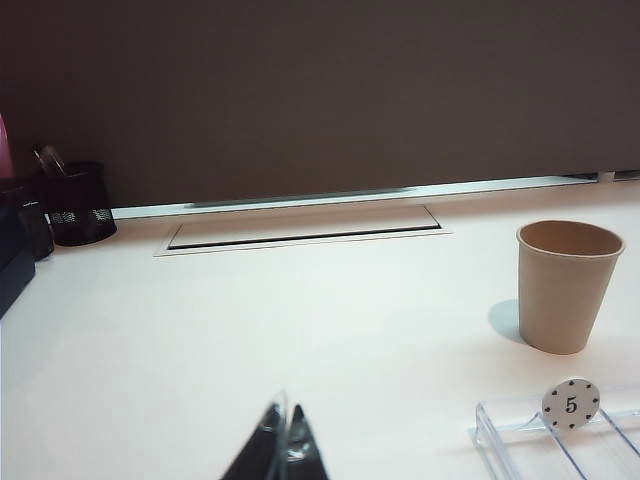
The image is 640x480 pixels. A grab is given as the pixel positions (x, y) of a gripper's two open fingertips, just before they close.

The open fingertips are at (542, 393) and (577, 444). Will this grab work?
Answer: Yes

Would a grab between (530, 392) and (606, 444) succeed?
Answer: Yes

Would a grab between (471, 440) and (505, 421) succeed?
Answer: Yes

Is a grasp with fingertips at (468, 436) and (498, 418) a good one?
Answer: Yes

